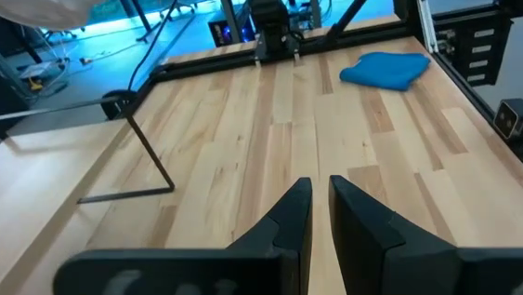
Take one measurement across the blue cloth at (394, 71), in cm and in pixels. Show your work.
True size ~ 17.1 cm
Endpoints: (342, 70), (423, 72)
Size in the image = sqrt((423 - 342)**2 + (72 - 70)**2) = 81 px
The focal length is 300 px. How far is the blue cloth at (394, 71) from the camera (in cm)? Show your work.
Distance from the camera = focal length * true size / size in the image = 300 * 17.1 / 81 = 63.3 cm
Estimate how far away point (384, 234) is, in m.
0.064
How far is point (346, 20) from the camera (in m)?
0.783
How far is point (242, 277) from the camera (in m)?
0.036
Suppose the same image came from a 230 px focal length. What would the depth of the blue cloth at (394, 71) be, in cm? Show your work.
Distance from the camera = focal length * true size / size in the image = 230 * 17.1 / 81 = 48.6 cm
